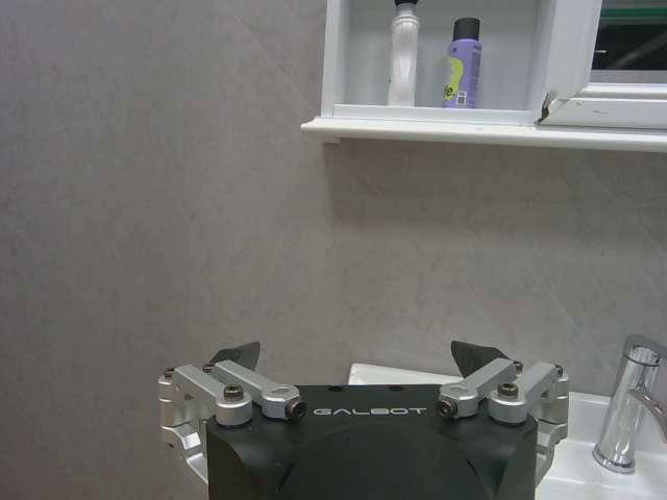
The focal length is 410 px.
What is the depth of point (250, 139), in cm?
67.0
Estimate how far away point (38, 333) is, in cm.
79.9
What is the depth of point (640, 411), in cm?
54.0
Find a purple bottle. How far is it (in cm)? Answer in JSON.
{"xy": [459, 63], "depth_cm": 53.9}
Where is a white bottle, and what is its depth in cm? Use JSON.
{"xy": [405, 53], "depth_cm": 54.7}
